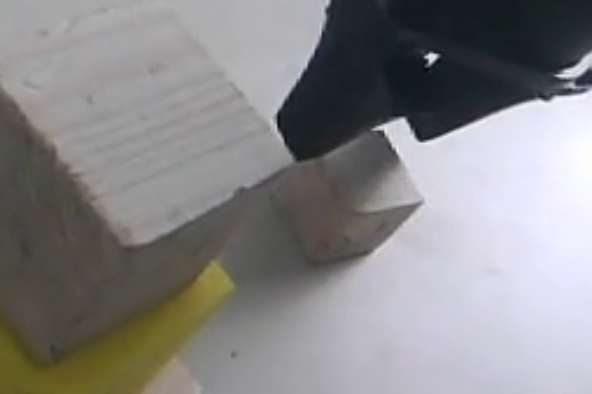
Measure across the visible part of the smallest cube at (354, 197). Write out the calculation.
Physical span ≈ 5.2 cm
Opposite edges: (292, 231), (405, 170)
Span in the image = sqrt((405 - 292)^2 + (231 - 170)^2) = 128 px
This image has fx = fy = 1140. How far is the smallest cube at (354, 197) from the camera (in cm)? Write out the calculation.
Depth = focal length * physical span / span in the image = 1140 * 5.2 / 128 = 46.3 cm
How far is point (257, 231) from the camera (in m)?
0.479
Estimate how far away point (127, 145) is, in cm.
21.9
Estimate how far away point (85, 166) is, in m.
0.212
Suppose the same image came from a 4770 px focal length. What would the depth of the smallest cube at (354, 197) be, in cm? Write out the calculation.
Depth = focal length * physical span / span in the image = 4770 * 5.2 / 128 = 193.8 cm
